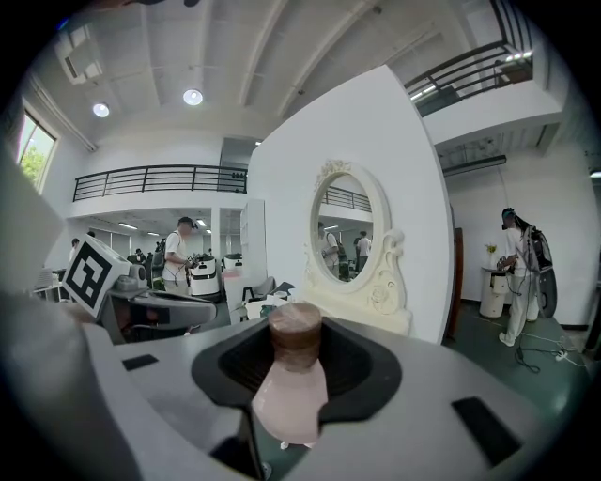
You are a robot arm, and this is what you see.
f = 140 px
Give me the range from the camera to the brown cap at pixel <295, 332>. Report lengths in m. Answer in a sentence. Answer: I'd say 0.07 m.
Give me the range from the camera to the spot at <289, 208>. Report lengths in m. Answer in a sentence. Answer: I'd say 1.23 m.
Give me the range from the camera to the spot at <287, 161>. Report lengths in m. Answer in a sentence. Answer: I'd say 1.25 m.
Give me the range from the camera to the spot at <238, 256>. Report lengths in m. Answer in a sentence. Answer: I'd say 3.00 m.
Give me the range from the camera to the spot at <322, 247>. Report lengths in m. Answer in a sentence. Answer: I'd say 0.87 m.
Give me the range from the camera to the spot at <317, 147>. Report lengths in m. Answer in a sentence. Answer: I'd say 0.84 m.
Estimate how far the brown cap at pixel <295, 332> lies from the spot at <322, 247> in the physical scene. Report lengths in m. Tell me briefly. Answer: About 0.81 m apart.
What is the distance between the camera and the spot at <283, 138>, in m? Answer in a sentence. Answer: It's about 1.38 m away.
